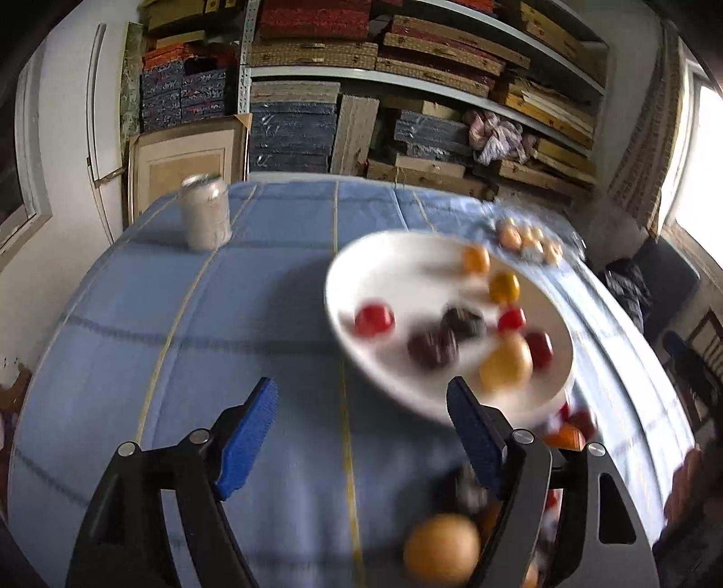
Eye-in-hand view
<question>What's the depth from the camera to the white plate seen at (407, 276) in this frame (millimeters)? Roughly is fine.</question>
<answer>309</answer>
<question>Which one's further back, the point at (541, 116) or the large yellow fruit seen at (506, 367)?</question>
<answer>point at (541, 116)</answer>
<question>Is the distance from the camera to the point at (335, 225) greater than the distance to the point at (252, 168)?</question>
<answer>No.</answer>
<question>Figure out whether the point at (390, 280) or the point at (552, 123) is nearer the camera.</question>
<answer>point at (390, 280)</answer>
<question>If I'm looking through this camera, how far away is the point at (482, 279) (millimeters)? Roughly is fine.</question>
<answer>327</answer>
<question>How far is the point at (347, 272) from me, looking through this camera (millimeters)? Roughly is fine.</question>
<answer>267</answer>
